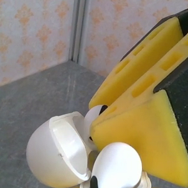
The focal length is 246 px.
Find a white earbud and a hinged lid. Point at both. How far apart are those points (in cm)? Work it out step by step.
White earbud: pixel (116, 165), depth ≈ 7.0 cm
Hinged lid: pixel (56, 151), depth ≈ 6.4 cm
Offset in the image plane ≈ 1.6 cm
Depth offset = 7.0 - 6.4 = 0.6 cm
Straight-line distance = sqrt(offset in the image plane^2 + depth offset^2) = sqrt(1.6^2 + 0.6^2) = 1.7 cm
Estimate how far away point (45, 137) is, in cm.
6.6
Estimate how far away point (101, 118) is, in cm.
8.9
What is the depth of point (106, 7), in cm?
74.0
